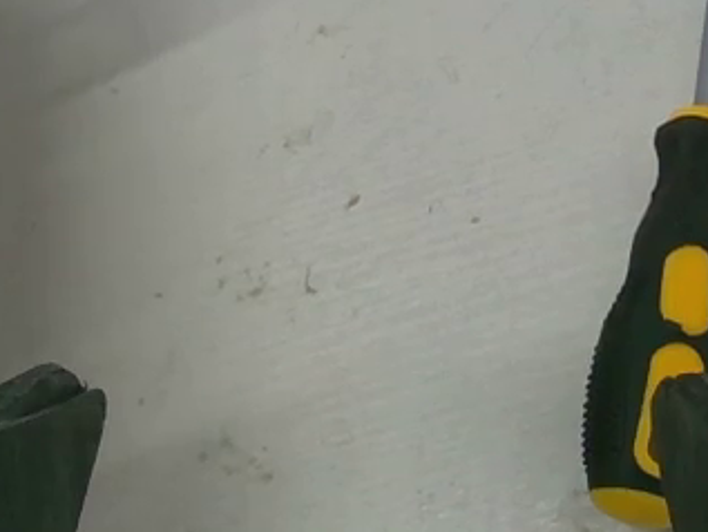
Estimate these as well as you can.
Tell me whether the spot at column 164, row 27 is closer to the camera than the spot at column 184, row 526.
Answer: no
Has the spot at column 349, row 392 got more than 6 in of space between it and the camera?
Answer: yes
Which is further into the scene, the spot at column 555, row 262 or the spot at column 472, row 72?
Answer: the spot at column 472, row 72
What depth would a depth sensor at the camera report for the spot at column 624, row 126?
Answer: 10.3 in
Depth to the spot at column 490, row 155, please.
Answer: 10.9 in
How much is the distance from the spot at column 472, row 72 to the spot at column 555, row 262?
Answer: 2.9 in
